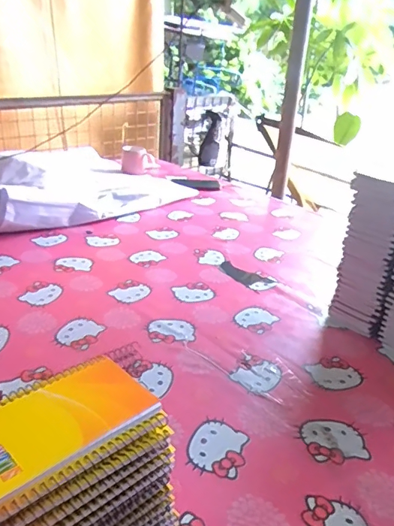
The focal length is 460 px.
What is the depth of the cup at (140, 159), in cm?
164.7
